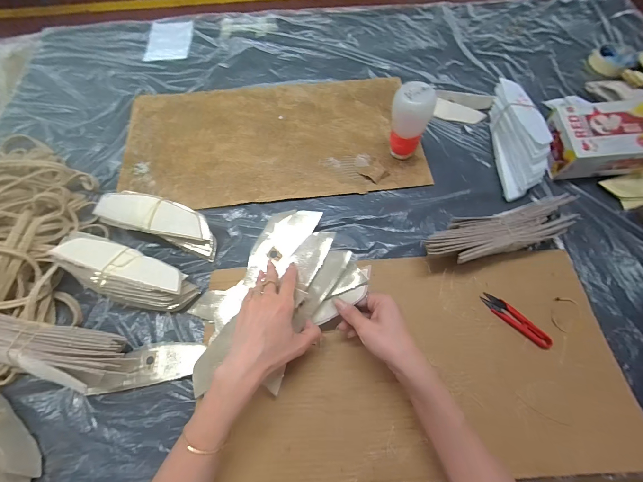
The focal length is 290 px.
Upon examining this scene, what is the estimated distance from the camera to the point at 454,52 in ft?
2.20

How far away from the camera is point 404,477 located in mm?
344

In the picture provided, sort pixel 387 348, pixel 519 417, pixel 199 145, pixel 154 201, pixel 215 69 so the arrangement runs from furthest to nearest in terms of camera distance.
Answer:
pixel 215 69 → pixel 199 145 → pixel 154 201 → pixel 519 417 → pixel 387 348

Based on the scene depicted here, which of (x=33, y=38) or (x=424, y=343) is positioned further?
(x=33, y=38)

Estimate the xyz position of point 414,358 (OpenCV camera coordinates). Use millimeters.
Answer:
(104, 131, 320)

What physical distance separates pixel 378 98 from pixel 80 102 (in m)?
0.63

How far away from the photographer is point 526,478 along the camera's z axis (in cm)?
34.0

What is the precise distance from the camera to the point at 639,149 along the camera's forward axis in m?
0.47

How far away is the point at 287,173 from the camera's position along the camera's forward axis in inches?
20.81

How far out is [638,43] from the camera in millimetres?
661

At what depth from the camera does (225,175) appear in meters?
0.53

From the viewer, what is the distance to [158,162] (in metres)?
0.54

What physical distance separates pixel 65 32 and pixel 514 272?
3.664ft

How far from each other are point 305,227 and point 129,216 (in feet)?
0.90

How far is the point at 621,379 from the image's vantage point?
381 mm

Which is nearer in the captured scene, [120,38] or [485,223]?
[485,223]

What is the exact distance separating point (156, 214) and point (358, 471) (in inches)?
17.77

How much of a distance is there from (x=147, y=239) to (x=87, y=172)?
0.19 meters

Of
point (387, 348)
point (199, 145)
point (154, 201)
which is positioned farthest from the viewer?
point (199, 145)

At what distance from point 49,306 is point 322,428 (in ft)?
1.43

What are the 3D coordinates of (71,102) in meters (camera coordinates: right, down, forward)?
(-0.532, -0.295, 0.607)

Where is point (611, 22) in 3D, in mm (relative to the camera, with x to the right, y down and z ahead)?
(720, -542, 710)

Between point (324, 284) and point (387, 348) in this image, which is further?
point (324, 284)
